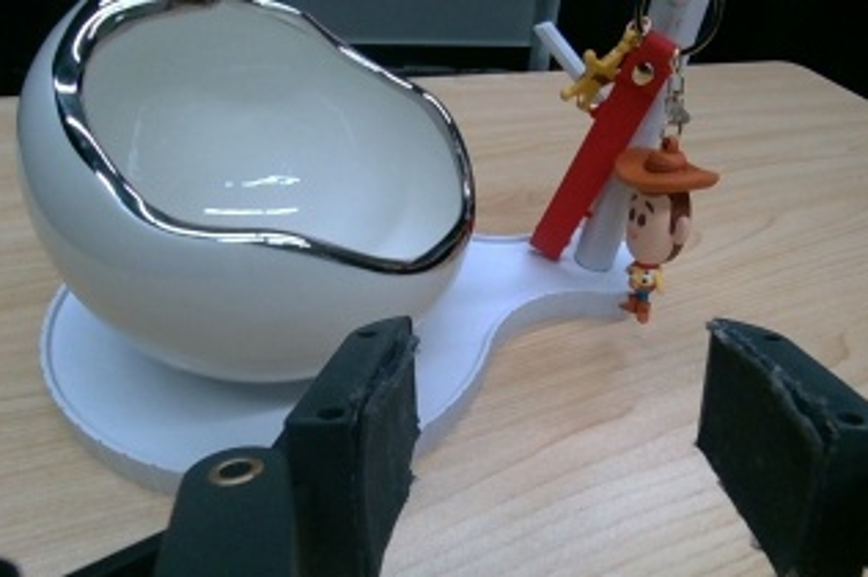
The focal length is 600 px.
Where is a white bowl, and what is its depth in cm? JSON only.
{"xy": [245, 171], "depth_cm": 23.3}
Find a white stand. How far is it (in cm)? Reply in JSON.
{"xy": [157, 416], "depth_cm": 19.6}
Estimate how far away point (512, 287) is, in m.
0.272
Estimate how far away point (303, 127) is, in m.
0.240
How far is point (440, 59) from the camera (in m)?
2.032
